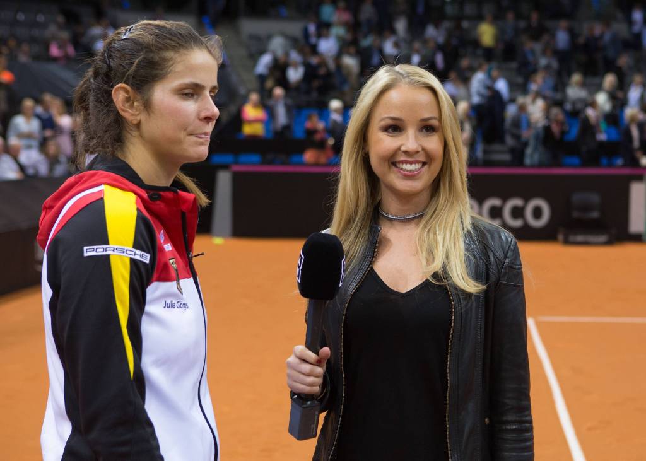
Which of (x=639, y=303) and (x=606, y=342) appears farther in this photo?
(x=639, y=303)

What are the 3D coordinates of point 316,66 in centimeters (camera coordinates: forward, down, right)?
(2122, -446, -18)

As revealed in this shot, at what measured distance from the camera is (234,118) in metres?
19.4

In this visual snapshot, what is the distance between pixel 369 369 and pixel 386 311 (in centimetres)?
20

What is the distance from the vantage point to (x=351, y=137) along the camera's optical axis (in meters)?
2.80

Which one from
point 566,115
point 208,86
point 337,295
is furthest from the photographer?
point 566,115

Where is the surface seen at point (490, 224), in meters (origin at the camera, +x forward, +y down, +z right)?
(2.71, -0.02, 0.58)

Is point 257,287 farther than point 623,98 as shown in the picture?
No

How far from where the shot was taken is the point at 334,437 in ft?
8.41

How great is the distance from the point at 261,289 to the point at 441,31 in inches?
666

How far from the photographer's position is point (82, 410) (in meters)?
1.78

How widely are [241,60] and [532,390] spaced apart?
69.5 feet

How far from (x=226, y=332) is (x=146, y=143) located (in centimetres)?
636

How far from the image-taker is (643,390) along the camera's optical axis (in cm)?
651

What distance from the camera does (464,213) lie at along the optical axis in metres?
2.72

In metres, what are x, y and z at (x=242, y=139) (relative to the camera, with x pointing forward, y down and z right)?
(17.86, -2.08, -1.84)

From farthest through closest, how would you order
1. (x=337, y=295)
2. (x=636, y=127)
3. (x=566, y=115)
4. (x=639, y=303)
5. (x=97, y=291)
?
(x=566, y=115), (x=636, y=127), (x=639, y=303), (x=337, y=295), (x=97, y=291)

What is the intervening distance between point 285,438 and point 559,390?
2.43m

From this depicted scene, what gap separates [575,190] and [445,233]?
13386 millimetres

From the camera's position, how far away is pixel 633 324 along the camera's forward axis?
344 inches

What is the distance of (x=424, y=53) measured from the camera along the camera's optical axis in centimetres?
2275

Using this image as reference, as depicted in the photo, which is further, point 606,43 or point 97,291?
point 606,43

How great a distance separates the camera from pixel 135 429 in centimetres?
179
